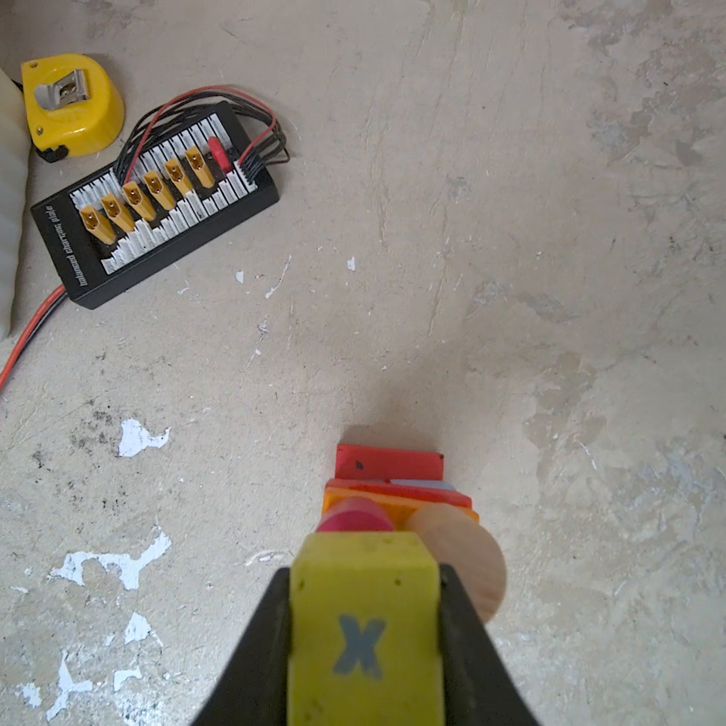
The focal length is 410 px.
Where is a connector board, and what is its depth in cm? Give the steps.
Position in the image: (175, 210)
Edges: (133, 169), (181, 257)
Span in pixels = sqrt((181 - 133)^2 + (257 - 169)^2) = 100 px
Physical span ≈ 6.1 cm
Depth = focal length * physical span / span in pixels = 410 * 6.1 / 100 = 25.0 cm
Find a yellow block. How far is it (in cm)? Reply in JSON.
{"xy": [365, 674], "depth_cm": 7.7}
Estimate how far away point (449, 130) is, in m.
0.278
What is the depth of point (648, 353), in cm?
25.0
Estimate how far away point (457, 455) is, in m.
0.241
